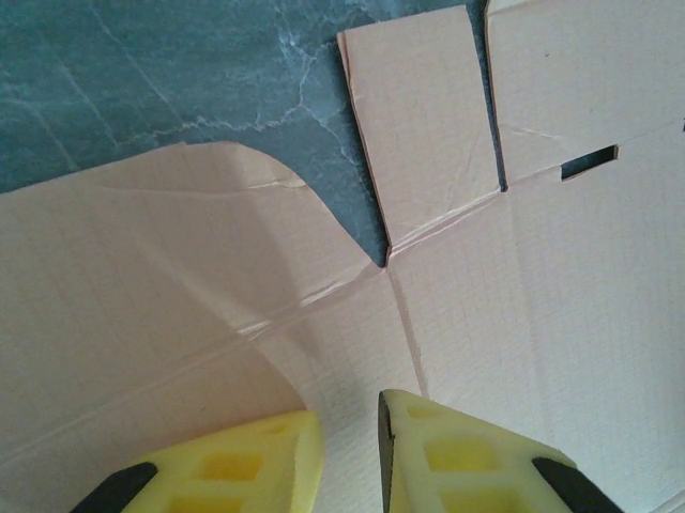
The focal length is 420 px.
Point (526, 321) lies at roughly 11.9cm from the camera.
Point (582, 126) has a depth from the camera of 11.6cm.
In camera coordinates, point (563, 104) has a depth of 11.1cm.
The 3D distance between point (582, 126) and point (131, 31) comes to 11.2cm.
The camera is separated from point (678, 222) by 14.6cm.
